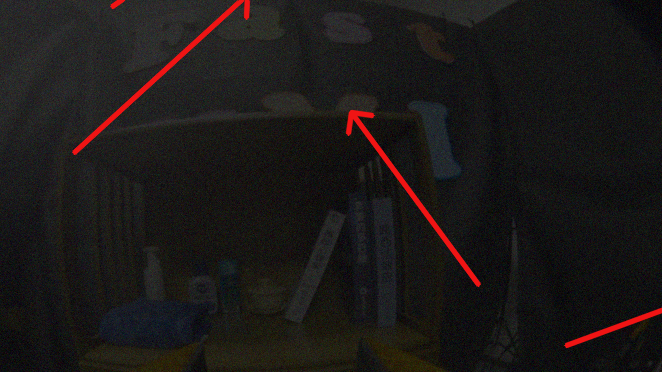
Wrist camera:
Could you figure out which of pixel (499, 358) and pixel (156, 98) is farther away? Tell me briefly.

Pixel (499, 358) is deeper.

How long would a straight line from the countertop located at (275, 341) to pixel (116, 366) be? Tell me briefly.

257 millimeters

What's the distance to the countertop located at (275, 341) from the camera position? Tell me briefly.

Around 405 millimeters.

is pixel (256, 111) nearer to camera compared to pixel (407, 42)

Yes

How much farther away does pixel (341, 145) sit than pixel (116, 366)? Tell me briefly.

307 millimeters, approximately.

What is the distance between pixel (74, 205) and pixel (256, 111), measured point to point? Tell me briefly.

Close to 611 millimeters.

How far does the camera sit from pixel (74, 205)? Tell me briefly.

About 322 millimeters from the camera.

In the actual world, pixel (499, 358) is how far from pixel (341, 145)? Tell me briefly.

roughly 1331 millimeters

